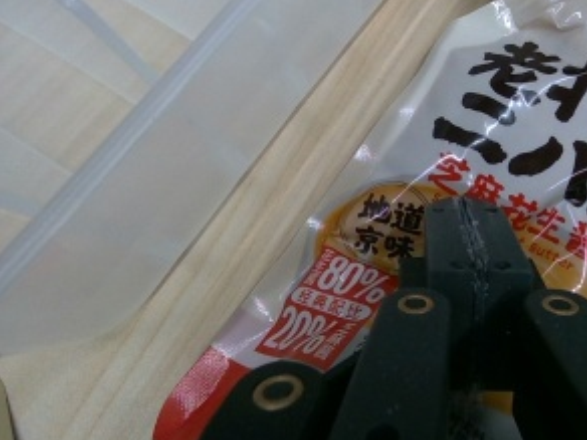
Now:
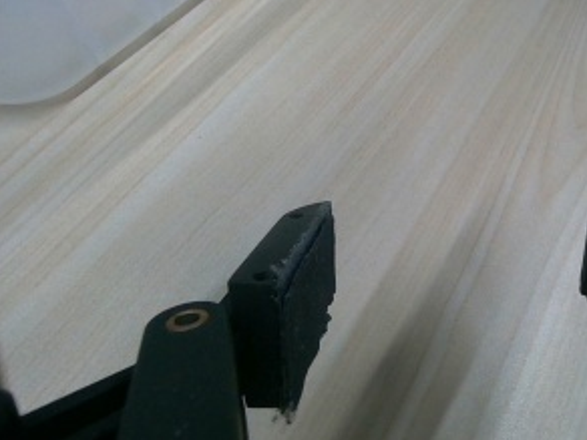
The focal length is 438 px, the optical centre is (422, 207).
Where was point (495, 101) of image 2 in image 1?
out of view
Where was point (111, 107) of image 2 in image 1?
[196, 310]
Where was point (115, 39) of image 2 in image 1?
[190, 223]
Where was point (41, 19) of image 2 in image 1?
[87, 275]
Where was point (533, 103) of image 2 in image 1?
out of view
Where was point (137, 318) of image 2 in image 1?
out of view
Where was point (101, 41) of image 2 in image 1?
[173, 237]
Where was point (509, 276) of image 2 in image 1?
out of view
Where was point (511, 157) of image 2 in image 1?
out of view
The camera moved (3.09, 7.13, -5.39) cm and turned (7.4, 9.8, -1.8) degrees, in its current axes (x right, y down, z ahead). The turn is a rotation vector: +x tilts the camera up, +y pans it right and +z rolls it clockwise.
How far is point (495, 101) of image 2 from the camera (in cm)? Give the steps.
Same point in image 1: out of view, so can't triangulate
Estimated depth ≈ 17.9 cm
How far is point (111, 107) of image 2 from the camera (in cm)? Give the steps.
Same point in image 1: (196, 310)
Lens distortion: small
With the camera's turn undone = (196, 310) rotated by (-7.4, -9.8, 1.8) degrees = (73, 379)
Disparity in y = 379 - 107 = 272 px
Pixels from centre = 379 - 207 = 172 px
Depth = (focal length · move down - pixels from centre · move ahead) / disparity = (438 · 7.13 - 172 · (-5.39)) / 272 = (3122.94 - (-927.08)) / 272 = 4050.02 / 272 = 14.9 cm
